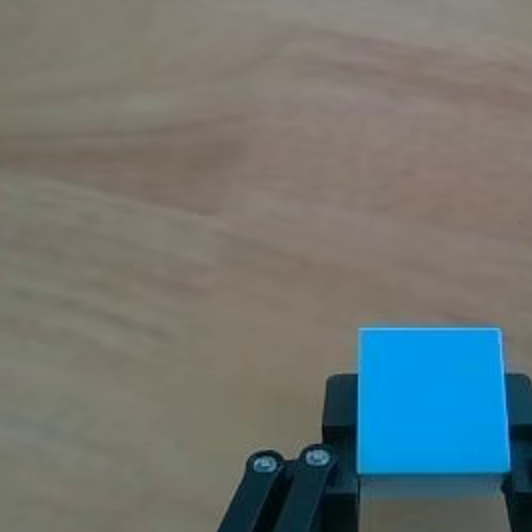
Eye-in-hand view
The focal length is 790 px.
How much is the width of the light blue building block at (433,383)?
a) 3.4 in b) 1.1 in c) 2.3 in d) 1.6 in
b
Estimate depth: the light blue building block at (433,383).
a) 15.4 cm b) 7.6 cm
a
